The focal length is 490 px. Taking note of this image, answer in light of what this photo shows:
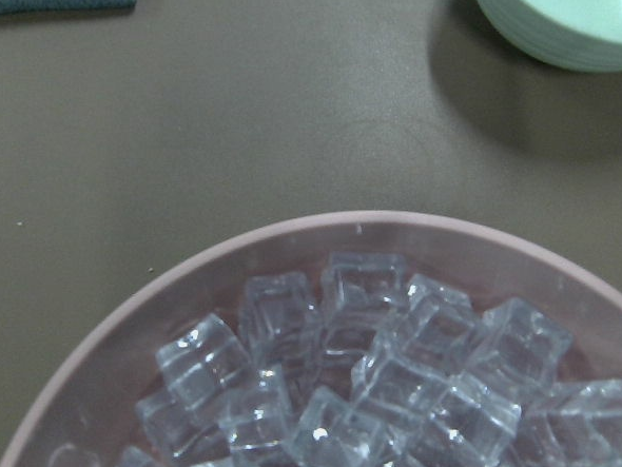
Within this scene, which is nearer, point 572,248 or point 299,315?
point 299,315

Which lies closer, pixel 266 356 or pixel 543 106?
pixel 266 356

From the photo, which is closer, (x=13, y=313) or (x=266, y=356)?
(x=266, y=356)

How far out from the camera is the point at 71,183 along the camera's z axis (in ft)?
0.795

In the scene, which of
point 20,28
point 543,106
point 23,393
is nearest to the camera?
point 23,393

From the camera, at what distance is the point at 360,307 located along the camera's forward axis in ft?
0.526

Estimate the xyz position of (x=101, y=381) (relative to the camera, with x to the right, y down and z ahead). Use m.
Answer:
(-0.058, 0.041, 0.135)

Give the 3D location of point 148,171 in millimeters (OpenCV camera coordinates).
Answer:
(-81, -31, 242)

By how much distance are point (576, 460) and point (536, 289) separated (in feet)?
0.171

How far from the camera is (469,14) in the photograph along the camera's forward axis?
0.838ft

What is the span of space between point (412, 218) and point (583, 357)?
7.0cm

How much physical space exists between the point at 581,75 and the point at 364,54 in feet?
0.361

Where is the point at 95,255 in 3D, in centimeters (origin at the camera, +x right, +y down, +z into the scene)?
(-10.3, 1.1, 23.3)

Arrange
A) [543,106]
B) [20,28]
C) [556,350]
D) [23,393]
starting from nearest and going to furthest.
[556,350] → [23,393] → [543,106] → [20,28]

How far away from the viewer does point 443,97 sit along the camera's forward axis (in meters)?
0.245

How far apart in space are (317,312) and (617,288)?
148 mm

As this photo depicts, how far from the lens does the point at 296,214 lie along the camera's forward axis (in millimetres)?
234

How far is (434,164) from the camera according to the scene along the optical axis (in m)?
0.236

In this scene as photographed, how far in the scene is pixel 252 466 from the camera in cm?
15.4

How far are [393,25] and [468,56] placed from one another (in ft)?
0.138

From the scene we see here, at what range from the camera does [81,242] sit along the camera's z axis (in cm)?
23.5

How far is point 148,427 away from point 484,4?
8.65 inches

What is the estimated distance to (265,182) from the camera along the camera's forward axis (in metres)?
0.238
